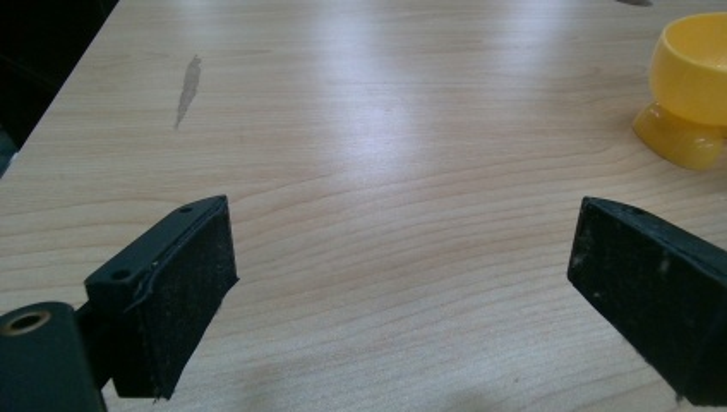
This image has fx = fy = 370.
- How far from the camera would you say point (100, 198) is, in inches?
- Its depth is about 7.3 in.
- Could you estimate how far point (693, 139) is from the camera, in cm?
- It's about 21.1 cm away.
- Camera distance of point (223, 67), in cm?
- Its depth is about 28.8 cm.
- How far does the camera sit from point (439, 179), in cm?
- That's 20.6 cm.
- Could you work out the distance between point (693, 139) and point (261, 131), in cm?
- ~25.3 cm
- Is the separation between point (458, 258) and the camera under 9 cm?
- no
